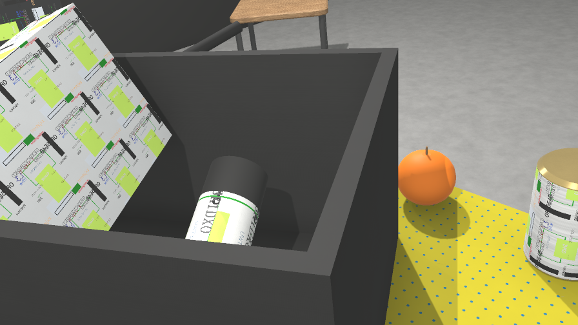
The point at (x=173, y=97) has a depth from the camera of 21.0 inches.
The distance from the camera to the point at (x=352, y=49) is 18.1 inches.
Taking depth into account, the point at (x=173, y=97) and the point at (x=293, y=217) are 7.5 inches apart.
Depth comparison of the point at (x=333, y=190) and the point at (x=166, y=186): the farther is the point at (x=166, y=186).
